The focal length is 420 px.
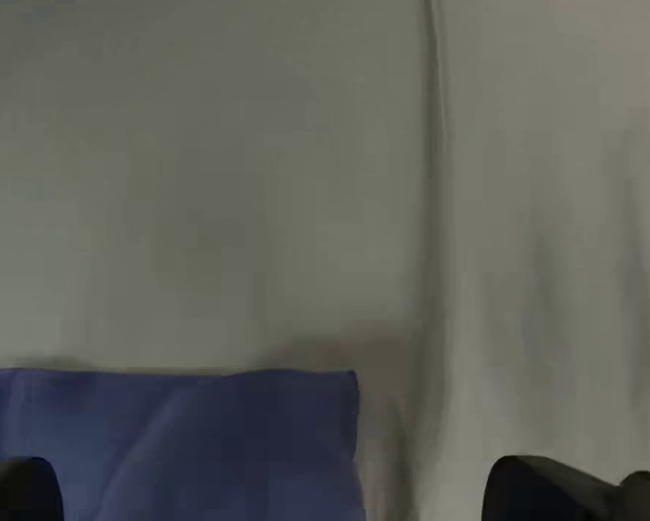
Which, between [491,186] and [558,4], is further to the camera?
[558,4]

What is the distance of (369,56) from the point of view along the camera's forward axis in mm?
238

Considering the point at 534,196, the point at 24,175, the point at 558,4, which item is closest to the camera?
the point at 534,196

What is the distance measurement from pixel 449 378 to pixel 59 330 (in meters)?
0.174

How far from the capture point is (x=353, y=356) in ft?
0.508

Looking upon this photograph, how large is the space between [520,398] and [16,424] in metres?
0.214

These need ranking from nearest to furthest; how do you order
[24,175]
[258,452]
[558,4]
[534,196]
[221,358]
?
1. [258,452]
2. [221,358]
3. [534,196]
4. [24,175]
5. [558,4]

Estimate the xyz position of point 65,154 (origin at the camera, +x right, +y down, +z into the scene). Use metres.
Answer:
(-0.166, -0.071, 0.231)

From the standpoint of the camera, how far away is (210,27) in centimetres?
27.9

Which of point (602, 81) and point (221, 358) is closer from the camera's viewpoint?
point (221, 358)

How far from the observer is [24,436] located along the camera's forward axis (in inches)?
5.87

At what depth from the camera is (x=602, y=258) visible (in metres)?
0.163

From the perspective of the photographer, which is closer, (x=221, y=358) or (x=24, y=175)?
(x=221, y=358)

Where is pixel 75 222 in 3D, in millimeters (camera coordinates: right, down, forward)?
(-135, -22, 201)

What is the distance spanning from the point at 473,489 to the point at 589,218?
5.06 inches

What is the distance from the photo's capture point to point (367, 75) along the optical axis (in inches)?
9.02

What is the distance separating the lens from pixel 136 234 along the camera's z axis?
192mm

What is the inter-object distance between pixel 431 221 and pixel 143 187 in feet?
0.479

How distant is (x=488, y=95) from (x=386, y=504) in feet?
0.675

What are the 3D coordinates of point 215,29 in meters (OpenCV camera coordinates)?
(-0.077, -0.173, 0.276)

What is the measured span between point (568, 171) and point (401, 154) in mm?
85

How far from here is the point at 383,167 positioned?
19.6 centimetres

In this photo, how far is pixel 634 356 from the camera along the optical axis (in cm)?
14.2
